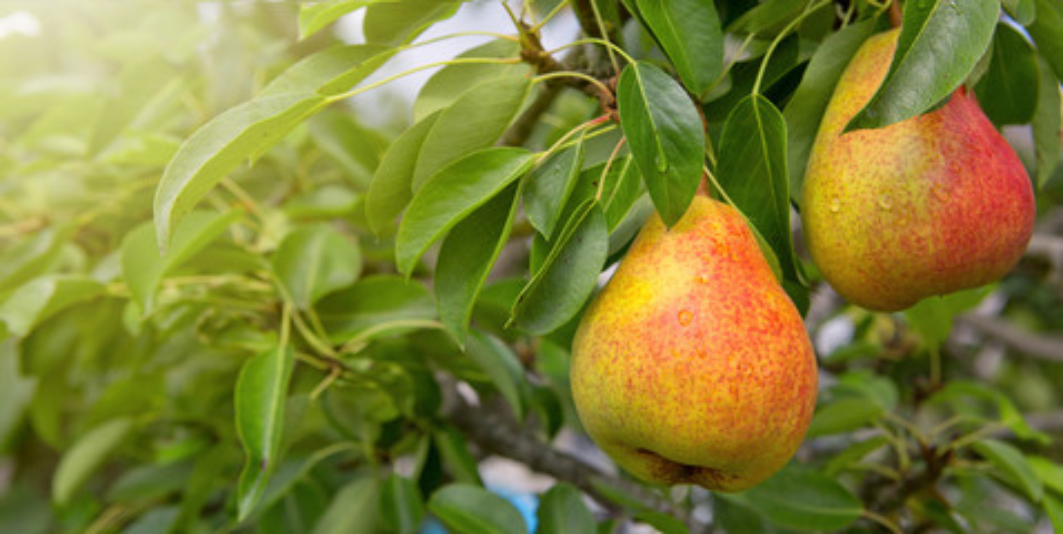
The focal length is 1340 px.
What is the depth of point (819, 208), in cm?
45.2
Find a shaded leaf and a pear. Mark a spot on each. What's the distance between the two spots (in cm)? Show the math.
Shaded leaf: at (761, 179), depth ≈ 46.1 cm
Pear: at (694, 357), depth ≈ 40.8 cm
Offset in the image plane ≈ 6.5 cm
Depth offset = 46.1 - 40.8 = 5.3 cm
Total distance = √(offset in the image plane² + depth offset²) = √(6.5² + 5.3²) = 8.4 cm
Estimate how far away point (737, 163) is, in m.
0.46
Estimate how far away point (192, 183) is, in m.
0.44
